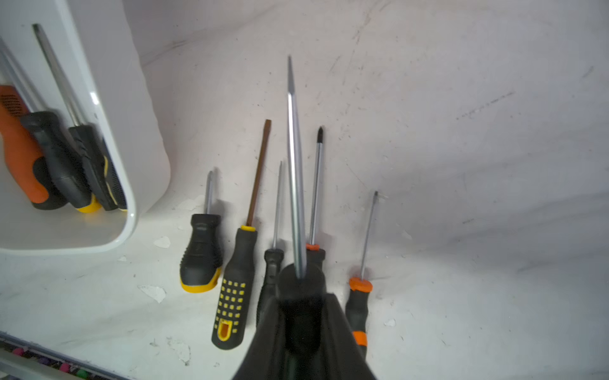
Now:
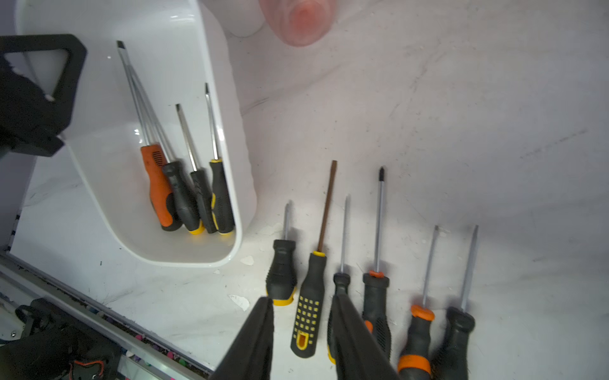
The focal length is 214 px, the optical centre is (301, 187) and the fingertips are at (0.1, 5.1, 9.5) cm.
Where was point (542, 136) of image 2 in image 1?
[477, 97]
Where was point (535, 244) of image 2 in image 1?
[466, 207]
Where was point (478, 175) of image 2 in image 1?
[417, 137]
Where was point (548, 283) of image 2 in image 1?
[474, 245]
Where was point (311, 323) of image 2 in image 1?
[236, 308]
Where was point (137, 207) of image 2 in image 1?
out of view
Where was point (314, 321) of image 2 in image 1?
[239, 306]
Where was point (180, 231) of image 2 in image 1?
[64, 209]
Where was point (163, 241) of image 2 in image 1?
[36, 223]
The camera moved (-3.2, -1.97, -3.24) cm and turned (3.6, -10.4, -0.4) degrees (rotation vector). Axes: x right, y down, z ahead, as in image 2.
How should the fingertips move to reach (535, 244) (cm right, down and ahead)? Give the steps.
Match in image 1: (466, 207)
Lens distortion: small, but non-square pixels can throw off triangulation
Depth ≈ 19.0 cm
Right of the camera ≈ 20.9 cm
Down from the camera ≈ 4.8 cm
From the fingertips = (right, down, depth) − fingertips = (20.9, 4.8, 19.0) − (0.1, 5.1, 9.5) = (20.8, -0.3, 9.5) cm
Is that point where the fingertips would close? no
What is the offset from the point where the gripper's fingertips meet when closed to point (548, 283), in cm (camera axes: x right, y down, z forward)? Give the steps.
Match in image 1: (474, 245)
Lens distortion: small, but non-square pixels can throw off triangulation
Depth ≈ 18.5 cm
Right of the camera ≈ 21.5 cm
Down from the camera ≈ 7.8 cm
From the fingertips = (right, down, depth) − fingertips = (21.5, 7.8, 18.5) − (0.1, 5.1, 9.5) = (21.4, 2.7, 9.0) cm
Is that point where the fingertips would close? no
